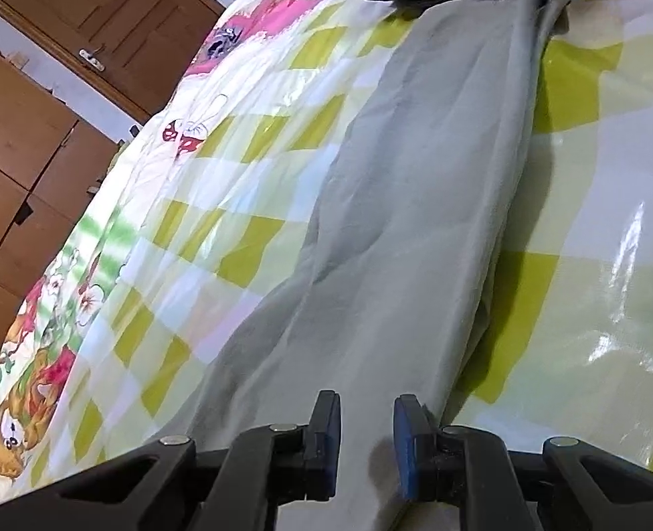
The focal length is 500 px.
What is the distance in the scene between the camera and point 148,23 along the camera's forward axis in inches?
101.62

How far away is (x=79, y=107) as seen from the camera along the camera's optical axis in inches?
96.70

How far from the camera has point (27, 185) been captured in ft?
6.263

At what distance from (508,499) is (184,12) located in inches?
125.69

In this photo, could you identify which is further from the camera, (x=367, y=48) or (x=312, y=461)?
(x=367, y=48)

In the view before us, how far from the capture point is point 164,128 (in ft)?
2.765

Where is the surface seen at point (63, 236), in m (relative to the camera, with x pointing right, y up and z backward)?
(-1.186, 0.142, -2.032)

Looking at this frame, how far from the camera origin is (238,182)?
1.470ft

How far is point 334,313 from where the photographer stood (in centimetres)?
20.4

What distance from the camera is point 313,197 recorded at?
32.1cm

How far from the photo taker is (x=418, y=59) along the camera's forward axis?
274mm

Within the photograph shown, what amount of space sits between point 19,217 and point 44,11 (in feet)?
4.222

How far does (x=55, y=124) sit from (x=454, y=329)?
7.516 feet

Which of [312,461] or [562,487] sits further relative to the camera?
[312,461]

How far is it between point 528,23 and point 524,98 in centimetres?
5.4

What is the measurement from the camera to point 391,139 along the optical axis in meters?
0.246

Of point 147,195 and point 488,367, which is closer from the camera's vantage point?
point 488,367

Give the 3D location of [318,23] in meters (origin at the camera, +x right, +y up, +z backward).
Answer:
(-0.013, 0.305, -0.580)

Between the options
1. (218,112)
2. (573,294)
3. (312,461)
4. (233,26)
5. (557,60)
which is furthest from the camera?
(233,26)

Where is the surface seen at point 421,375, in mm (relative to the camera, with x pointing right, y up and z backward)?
(30, -35, -155)

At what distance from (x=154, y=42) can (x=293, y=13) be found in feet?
7.521

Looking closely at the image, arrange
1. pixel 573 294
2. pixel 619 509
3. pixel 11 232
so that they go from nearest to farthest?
pixel 619 509 → pixel 573 294 → pixel 11 232

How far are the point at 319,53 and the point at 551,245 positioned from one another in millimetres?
385
